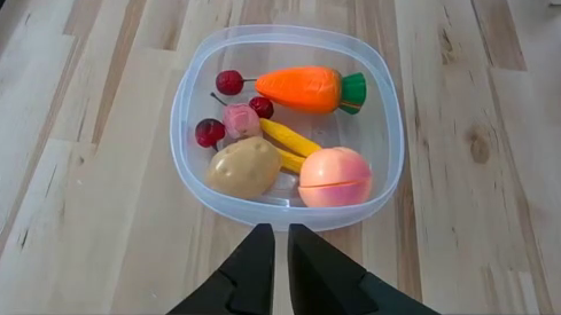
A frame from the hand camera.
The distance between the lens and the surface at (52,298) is 0.243 m.
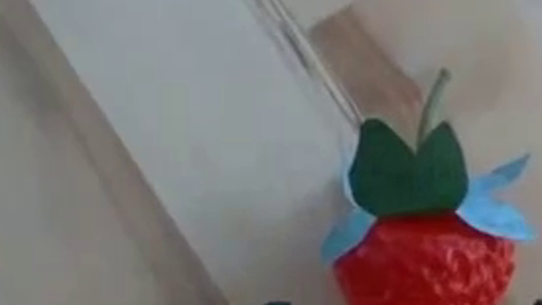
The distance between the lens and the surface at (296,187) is 0.126 m.
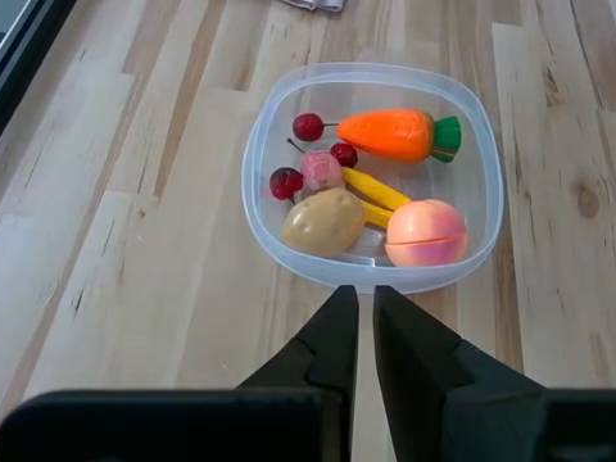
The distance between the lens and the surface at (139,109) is 0.360 m.
